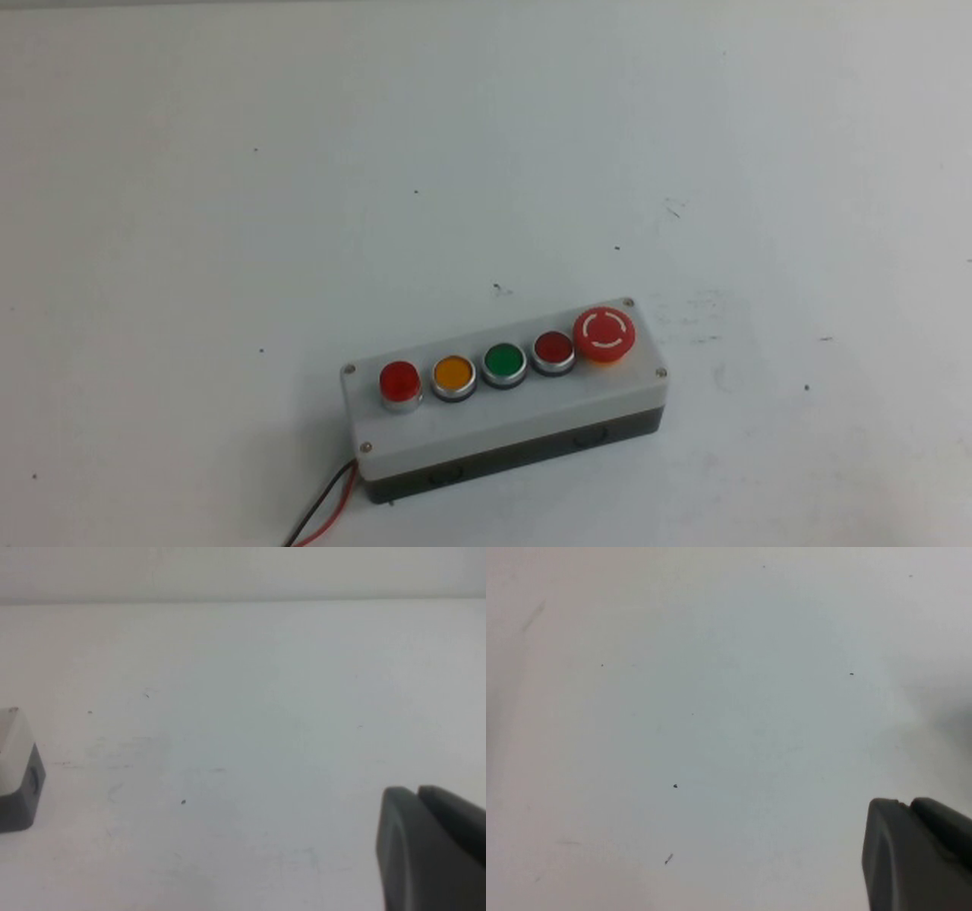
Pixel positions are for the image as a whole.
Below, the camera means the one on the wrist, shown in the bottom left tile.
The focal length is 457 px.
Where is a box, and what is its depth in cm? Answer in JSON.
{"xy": [17, 775], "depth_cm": 31.1}
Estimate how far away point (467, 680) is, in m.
0.482
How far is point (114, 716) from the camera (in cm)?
45.0
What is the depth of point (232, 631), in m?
0.620
